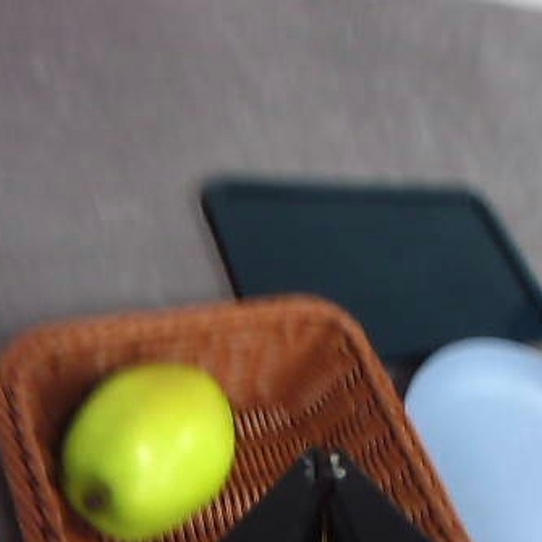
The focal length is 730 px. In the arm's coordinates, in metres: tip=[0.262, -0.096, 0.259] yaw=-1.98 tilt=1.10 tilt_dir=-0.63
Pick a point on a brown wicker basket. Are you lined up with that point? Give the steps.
Brown wicker basket: at (296, 364)
Where the gripper would land if it went straight down: below the picture
Gap right in the picture ≈ 0.074 m
Gap up in the picture ≈ 0.200 m
Picture right, in the arm's axes = (cos(yaw), sin(yaw)) = (cos(-1.98), sin(-1.98)) = (-0.398, -0.917)
Picture up, in the arm's axes = (-sin(yaw), cos(yaw)) = (0.917, -0.398)
Move = gap right * picture right + gap up * picture up = 0.074 * (-0.398, -0.917) + 0.200 * (0.917, -0.398) = (0.154, -0.147) m
Goal = tip + move = (0.262, -0.096) + (0.154, -0.147) = (0.416, -0.243) m
Distance to move = sqrt(0.154^2 + (-0.147)^2) = 0.213 m
Lined up (within 0.02 m)? 0.213 >= 0.02, so no
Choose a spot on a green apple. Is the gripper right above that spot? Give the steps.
Green apple: at (148, 444)
Where the gripper would land if it went straight down: below the picture
Gap right in the picture ≈ -0.009 m
Gap up in the picture ≈ 0.101 m
Picture right, in the arm's axes = (cos(yaw), sin(yaw)) = (cos(-1.98), sin(-1.98)) = (-0.398, -0.917)
Picture up, in the arm's axes = (-sin(yaw), cos(yaw)) = (0.917, -0.398)
Move = gap right * picture right + gap up * picture up = -0.009 * (-0.398, -0.917) + 0.101 * (0.917, -0.398) = (0.096, -0.032) m
Goal = tip + move = (0.262, -0.096) + (0.096, -0.032) = (0.358, -0.128) m
Distance to move = sqrt(0.096^2 + (-0.032)^2) = 0.101 m
Lined up (within 0.02 m)? 0.101 >= 0.02, so no
